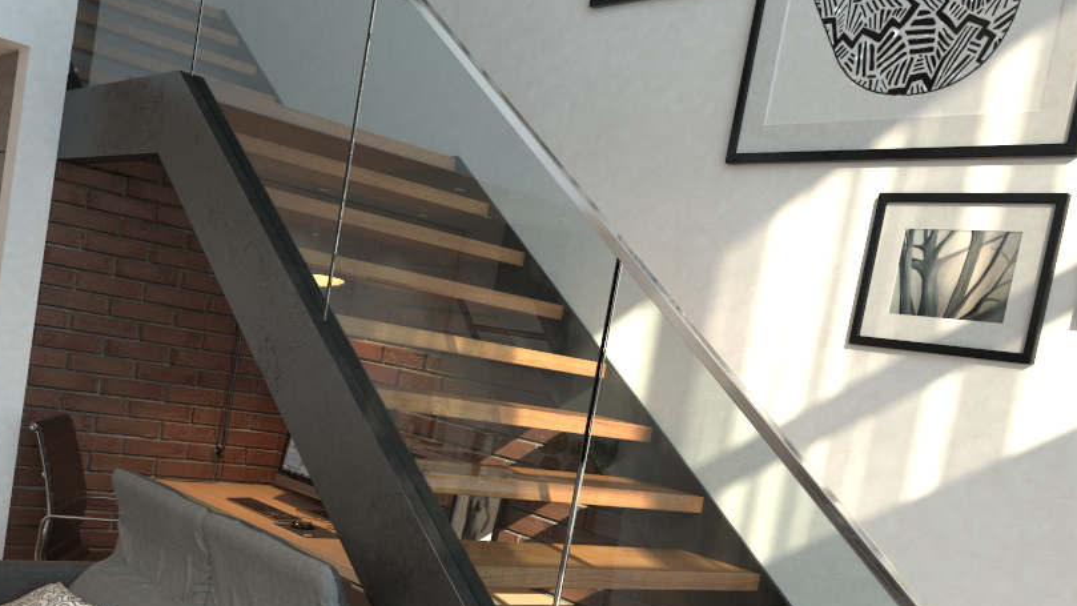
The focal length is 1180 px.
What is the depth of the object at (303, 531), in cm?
454.1
